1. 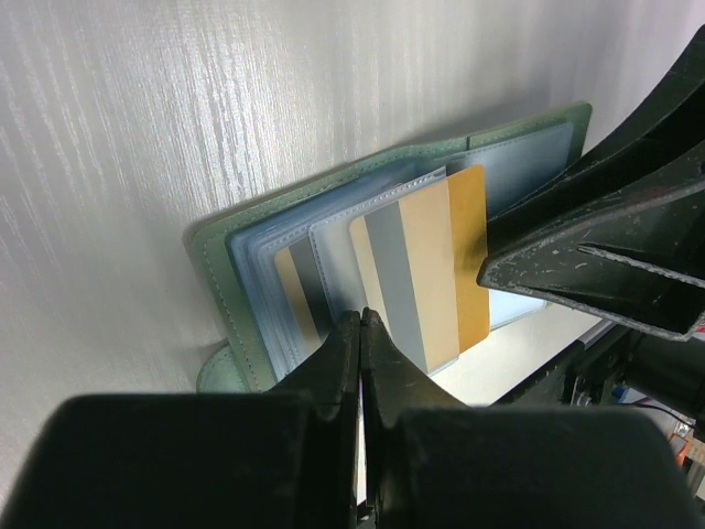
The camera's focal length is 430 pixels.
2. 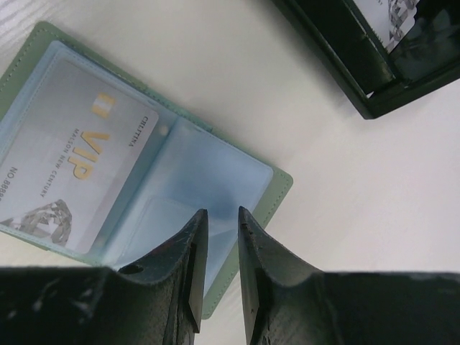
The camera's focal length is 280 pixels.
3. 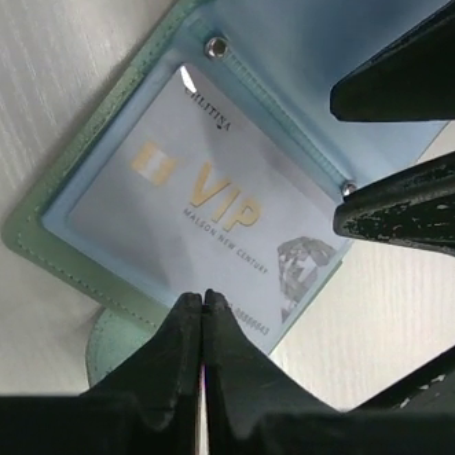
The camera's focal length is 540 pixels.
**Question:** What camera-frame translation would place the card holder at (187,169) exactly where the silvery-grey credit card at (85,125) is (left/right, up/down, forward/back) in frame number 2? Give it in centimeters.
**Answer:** 5.1 cm to the left, 2.2 cm up and 1.6 cm back.

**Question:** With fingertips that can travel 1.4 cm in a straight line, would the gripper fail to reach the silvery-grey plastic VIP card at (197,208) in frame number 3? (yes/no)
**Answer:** Yes.

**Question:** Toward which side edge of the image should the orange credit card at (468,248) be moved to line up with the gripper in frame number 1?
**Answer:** Left.

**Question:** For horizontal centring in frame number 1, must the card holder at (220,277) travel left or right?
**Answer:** Right.

